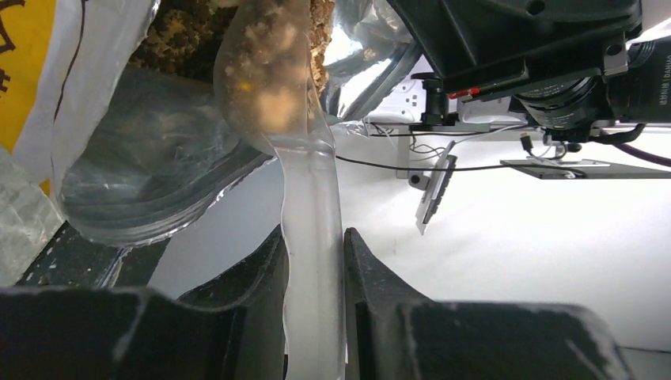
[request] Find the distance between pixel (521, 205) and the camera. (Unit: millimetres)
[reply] About 1224 millimetres.
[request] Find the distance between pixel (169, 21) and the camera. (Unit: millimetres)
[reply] About 171 millimetres.
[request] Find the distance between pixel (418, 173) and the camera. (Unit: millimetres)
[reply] About 853 millimetres.
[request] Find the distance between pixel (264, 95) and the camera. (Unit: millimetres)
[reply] About 128 millimetres.
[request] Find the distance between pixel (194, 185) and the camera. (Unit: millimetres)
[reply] About 165 millimetres.
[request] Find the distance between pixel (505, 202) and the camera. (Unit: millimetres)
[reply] About 1225 millimetres.
